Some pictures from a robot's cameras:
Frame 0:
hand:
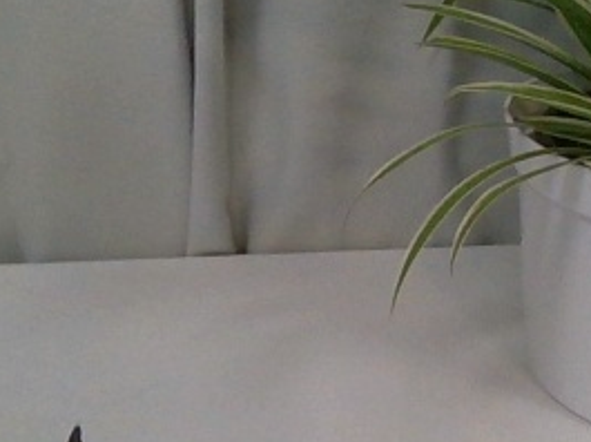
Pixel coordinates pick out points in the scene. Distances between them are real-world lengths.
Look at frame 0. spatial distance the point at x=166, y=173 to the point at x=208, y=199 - 30 millimetres.
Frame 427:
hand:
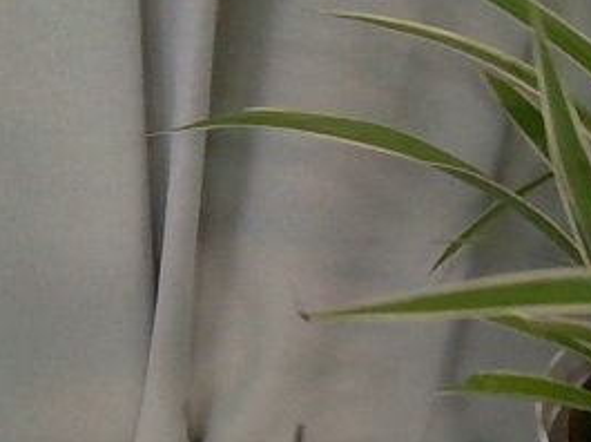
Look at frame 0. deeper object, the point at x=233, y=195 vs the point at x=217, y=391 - The point at x=233, y=195.
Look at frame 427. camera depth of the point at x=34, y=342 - 441 millimetres.
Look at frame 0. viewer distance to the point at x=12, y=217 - 568 millimetres.
